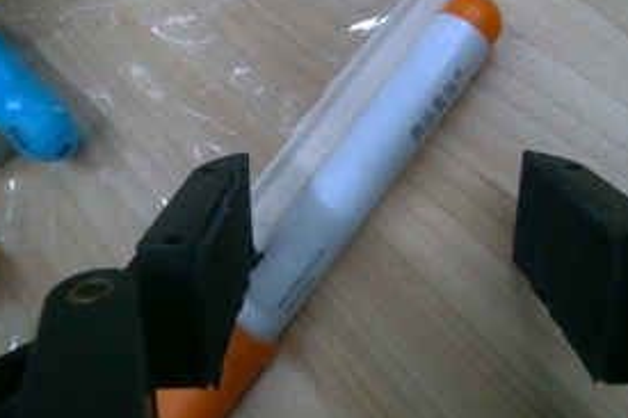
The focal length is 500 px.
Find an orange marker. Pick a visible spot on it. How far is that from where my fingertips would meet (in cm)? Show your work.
Where the fingertips would meet: at (381, 182), depth ≈ 11.2 cm
Orange marker: at (364, 165), depth ≈ 10.6 cm
Forward = object depth − fingertip depth = 10.6 − 11.2 = -0.6 cm
Right of the fingertips ≈ -0.4 cm
Down from the fingertips ≈ -0.4 cm
Total distance = √(forward² + right² + down²) = √((-0.6)² + (-0.4)² + (-0.4)²) = 0.8 cm
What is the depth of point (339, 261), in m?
0.116
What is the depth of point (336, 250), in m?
0.105
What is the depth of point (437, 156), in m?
0.118
